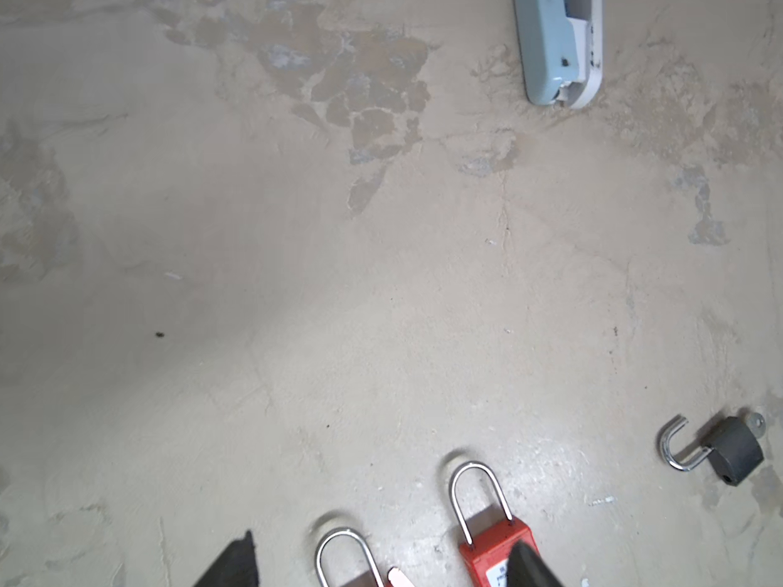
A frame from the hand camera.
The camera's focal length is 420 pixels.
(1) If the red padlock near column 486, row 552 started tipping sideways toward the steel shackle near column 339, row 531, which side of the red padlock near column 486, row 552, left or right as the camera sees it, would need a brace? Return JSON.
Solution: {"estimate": "left"}
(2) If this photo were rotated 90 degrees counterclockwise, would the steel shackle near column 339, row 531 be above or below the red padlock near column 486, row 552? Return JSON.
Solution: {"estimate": "below"}
